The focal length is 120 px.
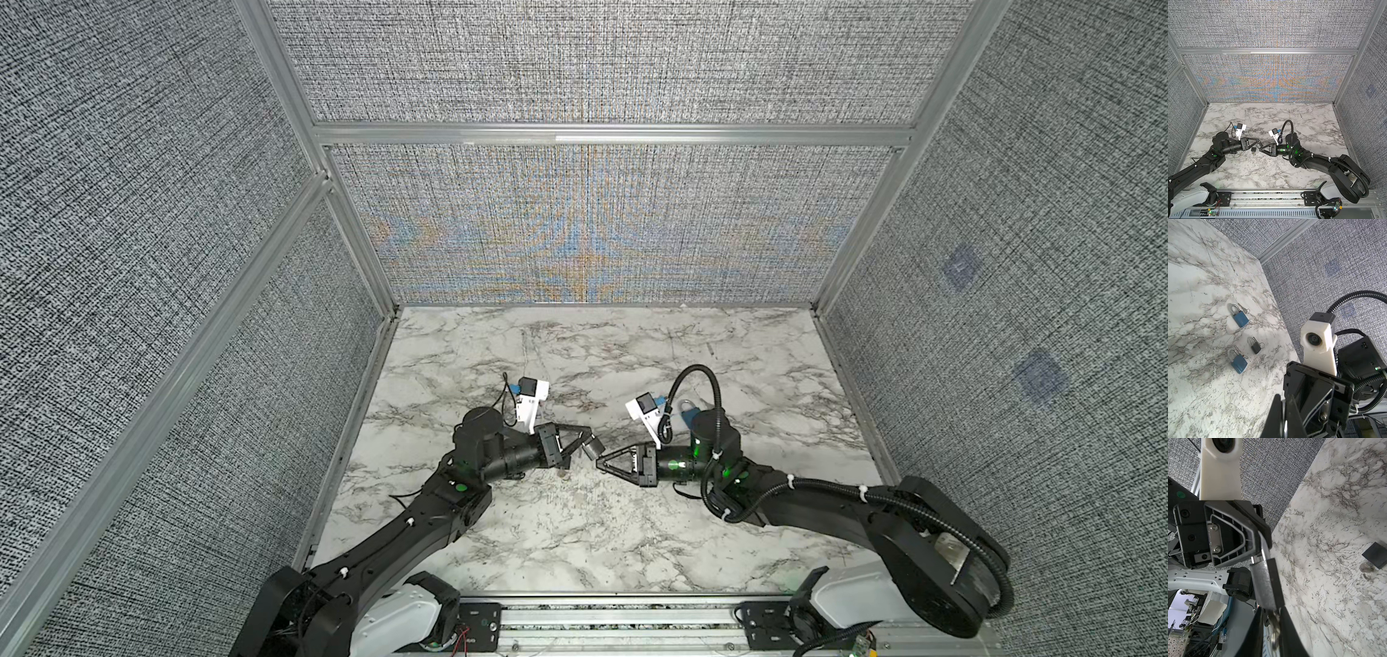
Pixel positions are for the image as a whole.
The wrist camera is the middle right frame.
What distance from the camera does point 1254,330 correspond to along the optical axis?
44.8 centimetres

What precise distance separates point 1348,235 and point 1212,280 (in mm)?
677

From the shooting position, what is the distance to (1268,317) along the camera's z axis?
579mm

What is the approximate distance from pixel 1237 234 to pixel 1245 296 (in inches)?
12.85

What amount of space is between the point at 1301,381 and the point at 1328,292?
2.054ft

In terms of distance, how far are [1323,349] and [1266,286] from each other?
2.018 ft

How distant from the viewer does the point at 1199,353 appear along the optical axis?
0.26 m

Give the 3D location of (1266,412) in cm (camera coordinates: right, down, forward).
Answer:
(-3.2, 22.4, 34.6)

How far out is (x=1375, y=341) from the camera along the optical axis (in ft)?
2.00

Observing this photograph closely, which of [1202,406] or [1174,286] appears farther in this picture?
[1174,286]

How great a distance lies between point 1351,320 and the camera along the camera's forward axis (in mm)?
644

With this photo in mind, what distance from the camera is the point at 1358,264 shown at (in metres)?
0.61

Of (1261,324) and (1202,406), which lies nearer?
(1202,406)

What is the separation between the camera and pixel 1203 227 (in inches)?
16.74

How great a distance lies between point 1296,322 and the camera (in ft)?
2.51

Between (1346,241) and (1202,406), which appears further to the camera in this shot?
(1346,241)

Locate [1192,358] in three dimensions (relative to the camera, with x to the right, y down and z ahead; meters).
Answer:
(-0.165, 0.055, 0.242)
